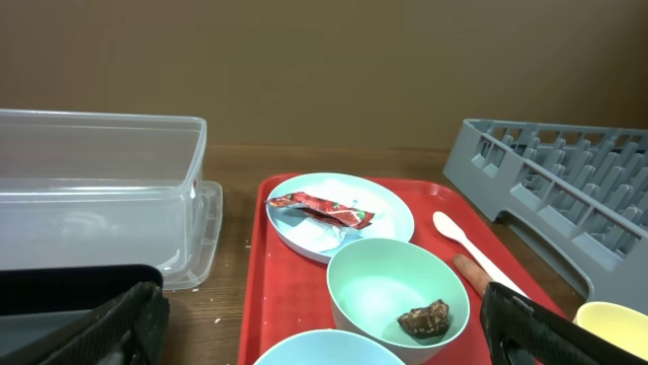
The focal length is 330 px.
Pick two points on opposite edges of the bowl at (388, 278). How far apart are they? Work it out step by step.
Actual span: about 12.0 cm
Opposite edges: (329, 262), (462, 330)
Span in pixels = sqrt((462 - 329)^2 + (330 - 262)^2) = 149 px
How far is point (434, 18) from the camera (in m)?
0.561
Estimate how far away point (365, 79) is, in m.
0.591
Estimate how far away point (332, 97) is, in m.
0.595
